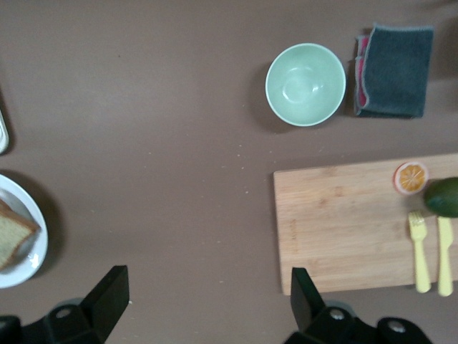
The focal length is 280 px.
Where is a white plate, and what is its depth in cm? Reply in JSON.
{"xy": [29, 258], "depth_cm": 51.2}
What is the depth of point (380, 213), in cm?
48.4
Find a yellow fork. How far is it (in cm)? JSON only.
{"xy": [418, 231], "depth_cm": 47.8}
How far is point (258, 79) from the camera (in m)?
0.46
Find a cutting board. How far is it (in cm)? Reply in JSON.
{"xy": [342, 223], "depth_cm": 49.0}
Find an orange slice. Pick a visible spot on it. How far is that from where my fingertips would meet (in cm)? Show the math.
Where the fingertips would meet: pixel (212, 274), depth ≈ 16.4 cm
Orange slice: pixel (411, 175), depth ≈ 46.7 cm
Forward = object depth − fingertip depth = 46.7 − 16.4 = 30.3 cm
Right of the fingertips ≈ 31.8 cm
Down from the fingertips ≈ -5.6 cm
Total distance = √(forward² + right² + down²) = √(30.3² + 31.8² + (-5.6)²) = 44.3 cm
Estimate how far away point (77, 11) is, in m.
0.45
